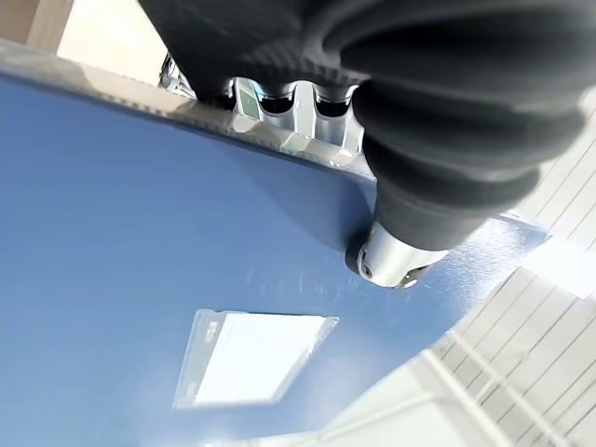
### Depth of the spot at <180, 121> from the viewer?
Roughly 0.08 m from the viewpoint.

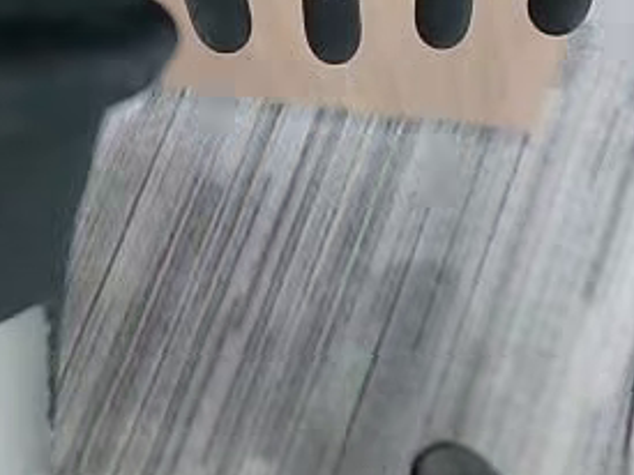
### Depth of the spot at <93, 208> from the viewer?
Roughly 0.69 m from the viewpoint.

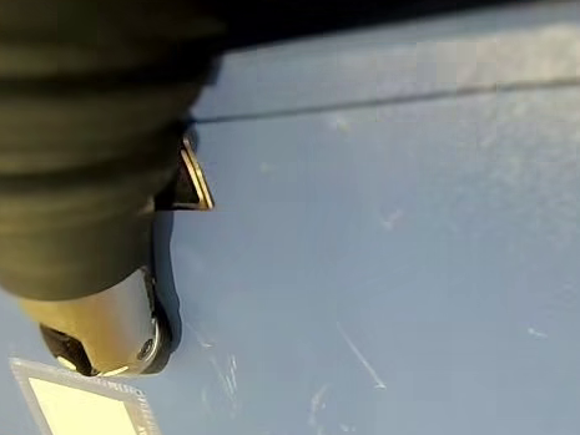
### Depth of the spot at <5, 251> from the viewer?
Roughly 0.07 m from the viewpoint.

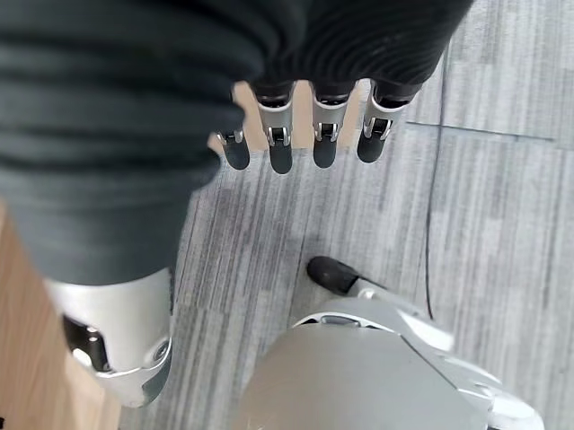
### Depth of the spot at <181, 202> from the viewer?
Roughly 0.07 m from the viewpoint.

